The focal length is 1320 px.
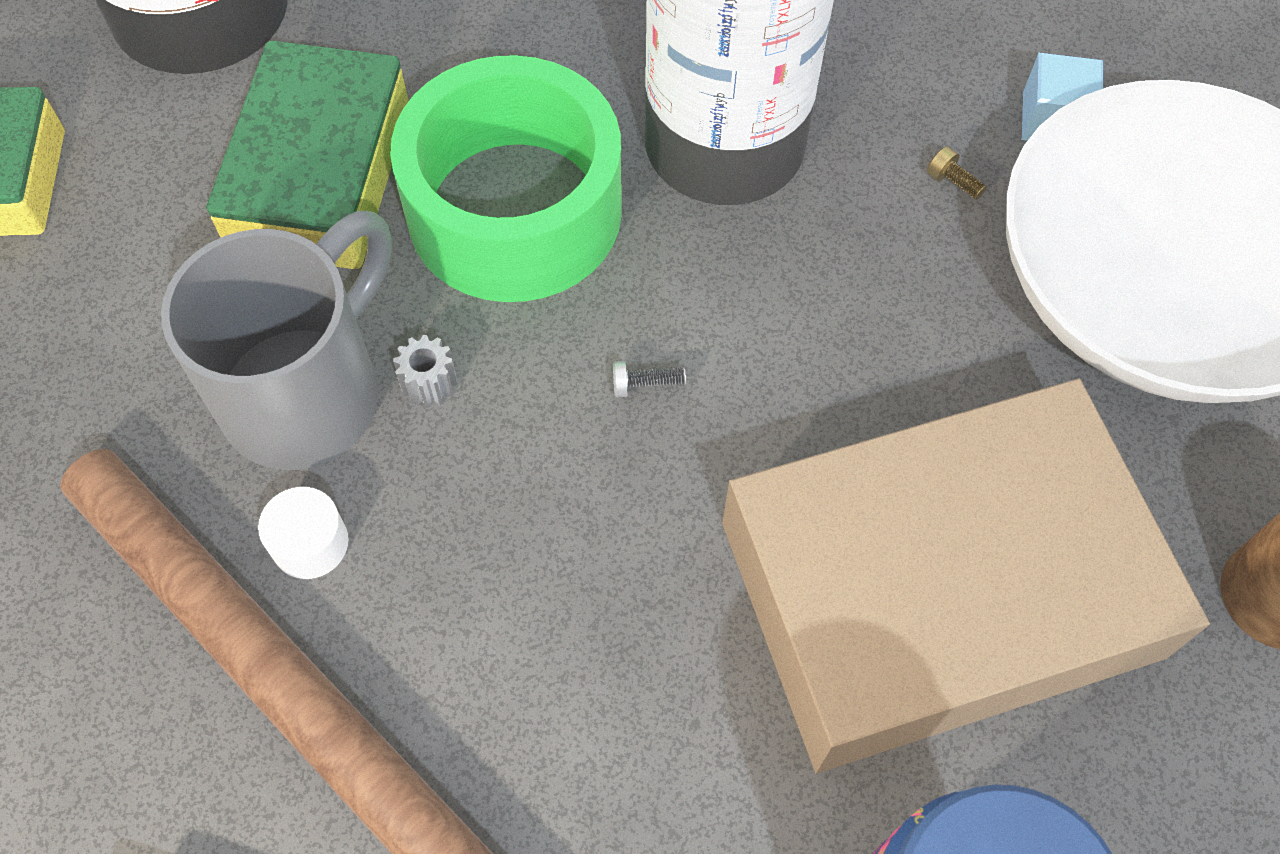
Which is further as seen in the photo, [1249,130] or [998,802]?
[1249,130]

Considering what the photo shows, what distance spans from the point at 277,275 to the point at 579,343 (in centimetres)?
12.9

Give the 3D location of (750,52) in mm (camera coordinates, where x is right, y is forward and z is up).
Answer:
(43, 516, 146)

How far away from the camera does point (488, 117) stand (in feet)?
1.970

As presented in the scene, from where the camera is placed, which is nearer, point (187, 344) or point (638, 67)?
point (187, 344)

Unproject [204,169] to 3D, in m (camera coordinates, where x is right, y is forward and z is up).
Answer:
(-0.202, 0.613, 0.119)

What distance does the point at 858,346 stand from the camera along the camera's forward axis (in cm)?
57.3

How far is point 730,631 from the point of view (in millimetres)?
516

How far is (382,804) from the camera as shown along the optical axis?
46.1 cm

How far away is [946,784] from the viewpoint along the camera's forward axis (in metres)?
0.490

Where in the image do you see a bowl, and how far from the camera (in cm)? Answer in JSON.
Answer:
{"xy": [1157, 237], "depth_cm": 59.5}

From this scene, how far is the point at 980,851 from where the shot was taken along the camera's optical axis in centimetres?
33.8

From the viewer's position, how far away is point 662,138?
23.11 inches

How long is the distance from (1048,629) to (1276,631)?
101 millimetres

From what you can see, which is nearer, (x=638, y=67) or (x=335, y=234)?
(x=335, y=234)

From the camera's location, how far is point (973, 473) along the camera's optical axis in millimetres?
498

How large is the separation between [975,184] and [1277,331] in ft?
0.470

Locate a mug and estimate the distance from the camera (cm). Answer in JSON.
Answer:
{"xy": [270, 325], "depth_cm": 56.2}

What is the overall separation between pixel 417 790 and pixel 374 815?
0.055 feet
